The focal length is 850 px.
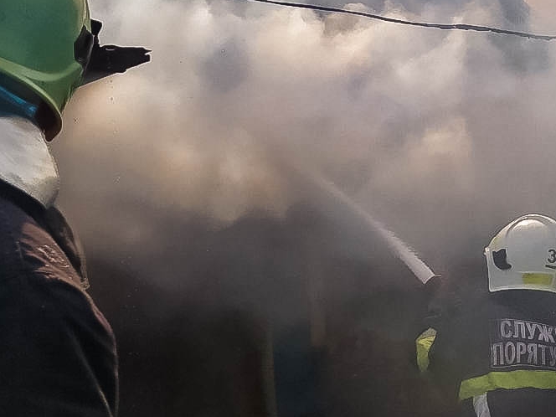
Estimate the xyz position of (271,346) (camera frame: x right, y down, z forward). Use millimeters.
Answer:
(-49, 1224, 7469)

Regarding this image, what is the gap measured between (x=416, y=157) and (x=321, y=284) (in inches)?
55.4

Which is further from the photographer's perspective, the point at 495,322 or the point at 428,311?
the point at 428,311

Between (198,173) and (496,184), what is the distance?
2.80 meters

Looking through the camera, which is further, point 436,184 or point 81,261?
point 436,184

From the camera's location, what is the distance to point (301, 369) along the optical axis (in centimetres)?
749

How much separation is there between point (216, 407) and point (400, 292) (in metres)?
1.86

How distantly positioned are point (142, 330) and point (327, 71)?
2.69 meters

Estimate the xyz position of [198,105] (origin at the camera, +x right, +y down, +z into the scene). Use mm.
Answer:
(-605, -799, 6798)

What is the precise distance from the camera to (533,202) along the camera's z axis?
25.2ft

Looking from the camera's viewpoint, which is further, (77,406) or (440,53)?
(440,53)

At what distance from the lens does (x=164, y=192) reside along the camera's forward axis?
22.0 ft

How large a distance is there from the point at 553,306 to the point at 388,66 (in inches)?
160

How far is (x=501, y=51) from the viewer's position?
8292 millimetres

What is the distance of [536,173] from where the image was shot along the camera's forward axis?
7942 millimetres

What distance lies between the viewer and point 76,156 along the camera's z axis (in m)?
6.31

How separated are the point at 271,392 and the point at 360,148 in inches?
90.1

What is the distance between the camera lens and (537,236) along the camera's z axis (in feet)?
13.5

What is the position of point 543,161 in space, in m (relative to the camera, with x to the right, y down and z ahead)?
(2.57, -0.46, 8.06)

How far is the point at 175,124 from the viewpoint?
6656 mm

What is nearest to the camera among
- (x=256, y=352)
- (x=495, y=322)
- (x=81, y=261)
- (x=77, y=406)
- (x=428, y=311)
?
(x=77, y=406)

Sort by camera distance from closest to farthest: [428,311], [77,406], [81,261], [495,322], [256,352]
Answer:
[77,406], [81,261], [495,322], [428,311], [256,352]

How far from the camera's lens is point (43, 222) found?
1.11 meters
